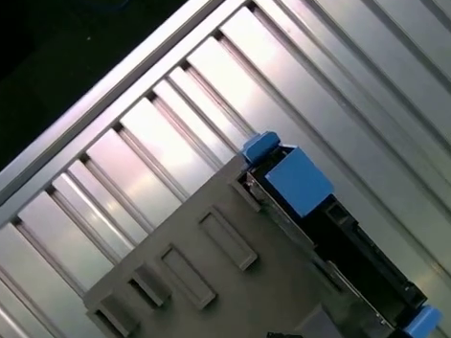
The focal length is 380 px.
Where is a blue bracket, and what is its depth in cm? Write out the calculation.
Pixel: (426, 321)
Opposite edges: (412, 337), (436, 308)
Span in pixels = √((436 − 412)² + (337 − 308)²) = 38 px
Real span ≈ 1.6 cm
Depth = focal length × real span ÷ span in pixels = 380 × 1.6 ÷ 38 = 16.0 cm
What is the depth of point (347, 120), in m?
0.332
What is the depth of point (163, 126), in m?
0.328
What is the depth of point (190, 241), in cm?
31.7
